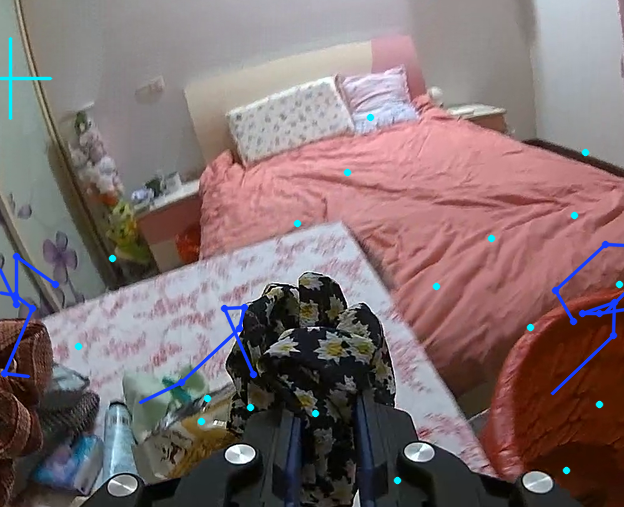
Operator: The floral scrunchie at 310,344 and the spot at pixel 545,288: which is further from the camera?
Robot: The spot at pixel 545,288.
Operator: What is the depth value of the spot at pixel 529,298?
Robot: Approximately 25.8 in.
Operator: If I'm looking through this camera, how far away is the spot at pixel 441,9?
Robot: Approximately 86.8 in.
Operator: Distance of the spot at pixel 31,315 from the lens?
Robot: Approximately 55.0 in.
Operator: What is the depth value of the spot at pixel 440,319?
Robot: Approximately 26.7 in.
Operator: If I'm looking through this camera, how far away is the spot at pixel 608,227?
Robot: Approximately 30.9 in.
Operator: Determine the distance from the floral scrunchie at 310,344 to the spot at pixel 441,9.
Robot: Approximately 113.3 in.
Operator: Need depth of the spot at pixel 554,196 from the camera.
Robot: Approximately 39.1 in.
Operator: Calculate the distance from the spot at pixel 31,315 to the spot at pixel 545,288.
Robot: Approximately 74.6 in.
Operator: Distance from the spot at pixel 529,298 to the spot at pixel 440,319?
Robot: Approximately 7.3 in.
